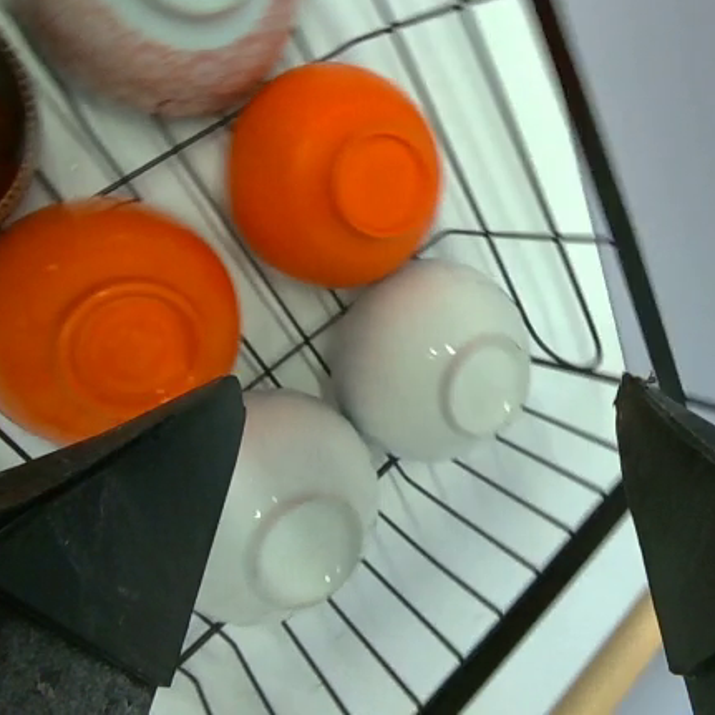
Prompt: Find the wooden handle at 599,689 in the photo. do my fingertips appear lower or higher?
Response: In the photo, the fingertips appear higher than the wooden handle at 599,689.

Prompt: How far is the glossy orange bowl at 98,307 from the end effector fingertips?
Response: About 15.1 cm.

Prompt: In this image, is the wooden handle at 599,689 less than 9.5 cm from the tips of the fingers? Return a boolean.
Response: False

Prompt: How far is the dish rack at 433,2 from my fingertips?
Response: About 30.0 cm straight-line.

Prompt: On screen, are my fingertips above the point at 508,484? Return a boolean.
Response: True.

